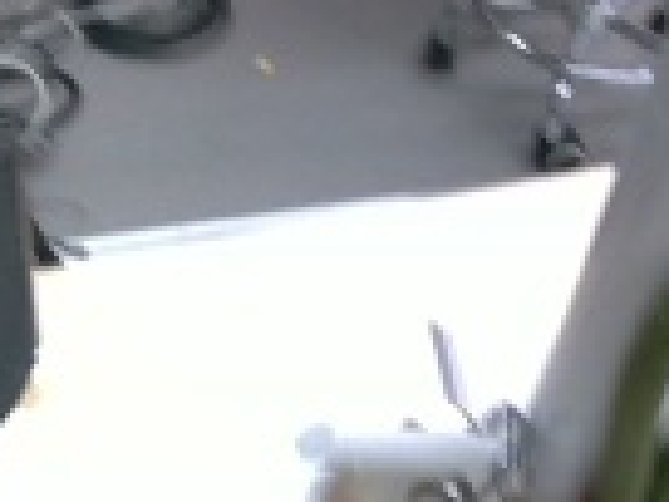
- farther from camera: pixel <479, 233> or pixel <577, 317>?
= pixel <479, 233>
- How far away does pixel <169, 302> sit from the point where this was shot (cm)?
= 40.2
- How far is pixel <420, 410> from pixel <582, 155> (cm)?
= 106.1
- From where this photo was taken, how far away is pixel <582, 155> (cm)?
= 136.5
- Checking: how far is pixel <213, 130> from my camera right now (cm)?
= 136.8
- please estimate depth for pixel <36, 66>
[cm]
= 139.4
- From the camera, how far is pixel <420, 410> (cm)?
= 36.0
